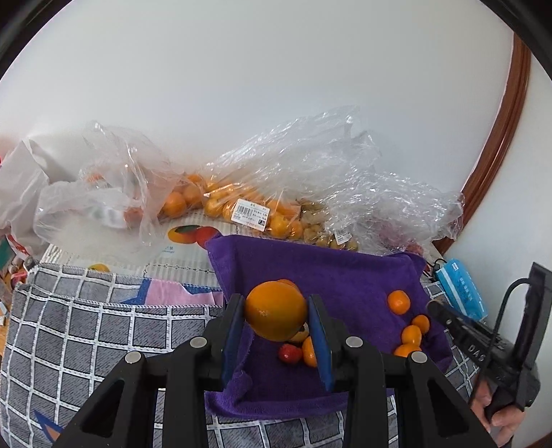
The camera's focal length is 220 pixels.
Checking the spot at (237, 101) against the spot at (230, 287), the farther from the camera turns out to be the spot at (237, 101).
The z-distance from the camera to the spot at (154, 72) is 0.259 m.
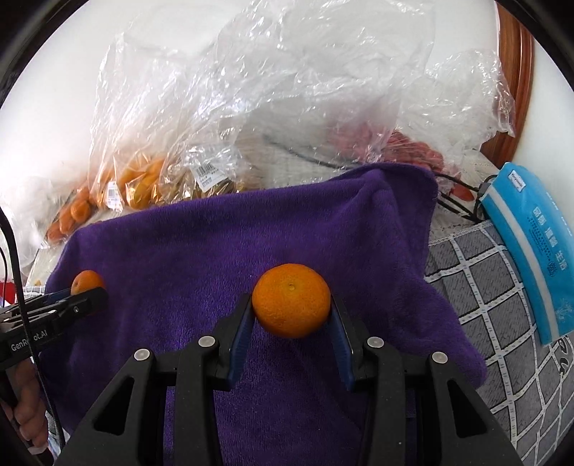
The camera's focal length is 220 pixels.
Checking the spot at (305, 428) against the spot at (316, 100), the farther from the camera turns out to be the spot at (316, 100).
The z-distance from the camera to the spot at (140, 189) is 0.205 m.
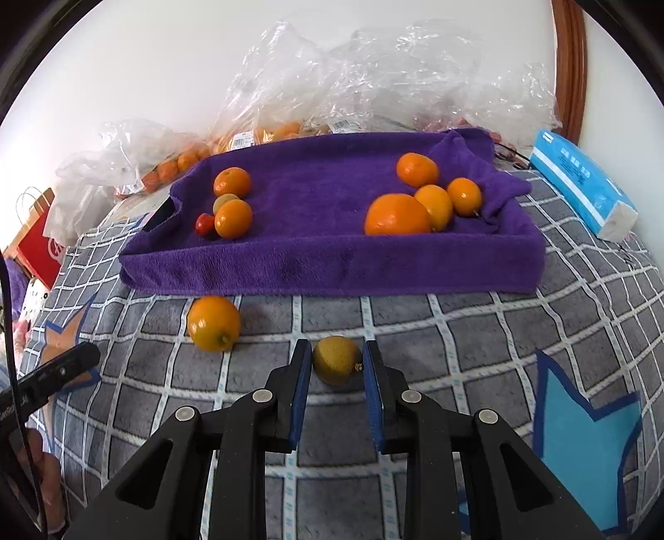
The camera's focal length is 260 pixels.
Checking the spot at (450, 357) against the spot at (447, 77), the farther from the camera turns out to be the spot at (447, 77).
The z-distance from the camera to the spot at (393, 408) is 0.072 m.
